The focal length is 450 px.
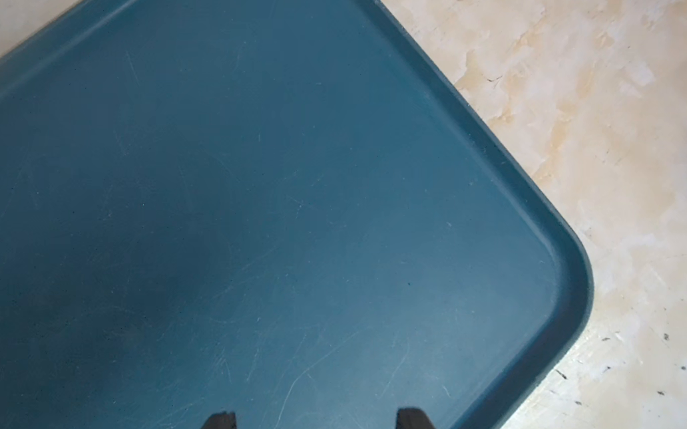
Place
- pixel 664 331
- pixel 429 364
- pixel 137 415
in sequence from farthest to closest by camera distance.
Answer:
1. pixel 664 331
2. pixel 429 364
3. pixel 137 415

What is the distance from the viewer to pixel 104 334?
198 millimetres

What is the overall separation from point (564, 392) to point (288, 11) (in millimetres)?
227

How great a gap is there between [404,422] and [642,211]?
0.716 ft

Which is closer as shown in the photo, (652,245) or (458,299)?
(458,299)

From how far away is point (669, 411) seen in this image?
239 millimetres

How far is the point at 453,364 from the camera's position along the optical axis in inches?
8.74

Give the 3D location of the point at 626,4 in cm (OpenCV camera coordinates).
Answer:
(16.2, -11.4, 26.3)

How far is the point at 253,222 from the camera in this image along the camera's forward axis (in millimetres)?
214

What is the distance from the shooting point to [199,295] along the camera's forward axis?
0.206 m

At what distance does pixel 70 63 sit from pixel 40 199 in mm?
65

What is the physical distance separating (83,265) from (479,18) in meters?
0.237

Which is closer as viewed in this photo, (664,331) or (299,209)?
(299,209)

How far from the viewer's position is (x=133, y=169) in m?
0.208

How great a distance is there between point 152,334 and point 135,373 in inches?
0.67

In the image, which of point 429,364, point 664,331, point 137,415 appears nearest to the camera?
point 137,415

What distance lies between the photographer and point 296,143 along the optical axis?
0.726ft

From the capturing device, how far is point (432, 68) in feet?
0.745

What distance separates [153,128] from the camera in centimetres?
21.2

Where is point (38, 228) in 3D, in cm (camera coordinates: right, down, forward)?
(-14.2, 0.6, 19.9)

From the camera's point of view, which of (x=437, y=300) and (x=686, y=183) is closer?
(x=437, y=300)

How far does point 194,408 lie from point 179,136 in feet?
0.388

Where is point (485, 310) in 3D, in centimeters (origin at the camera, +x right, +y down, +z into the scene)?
(6.8, 4.3, 22.7)
